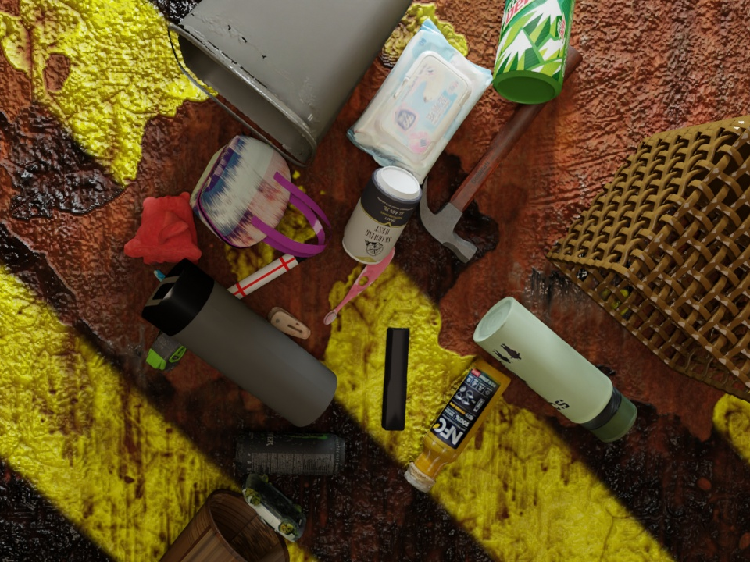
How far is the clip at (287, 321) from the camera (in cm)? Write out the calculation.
Edge pixels: (270, 311), (307, 338)
True size parallel to the image plane ≈ 5.9 cm
Size in the image = √((307 - 270)² + (338 - 311)²) = 46 px
Focal length ≈ 720 px
Depth = focal length × true size / size in the image = 720 × 5.9 / 46 = 92.3 cm
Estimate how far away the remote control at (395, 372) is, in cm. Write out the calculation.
Edge pixels: (398, 327), (392, 430)
True size parallel to the image plane ≈ 13.6 cm
Size in the image = √((398 - 392)² + (430 - 327)²) = 103 px
Depth = focal length × true size / size in the image = 720 × 13.6 / 103 = 95.1 cm
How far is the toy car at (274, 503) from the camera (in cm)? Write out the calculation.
Edge pixels: (245, 481), (303, 533)
True size parallel to the image plane ≈ 10.1 cm
Size in the image = √((303 - 245)² + (533 - 481)²) = 78 px
Depth = focal length × true size / size in the image = 720 × 10.1 / 78 = 93.2 cm
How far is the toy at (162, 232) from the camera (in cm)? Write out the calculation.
Edge pixels: (123, 251), (201, 251)
True size parallel to the image plane ≈ 9.1 cm
Size in the image = 201 - 123 = 78 px
Depth = focal length × true size / size in the image = 720 × 9.1 / 78 = 84.0 cm
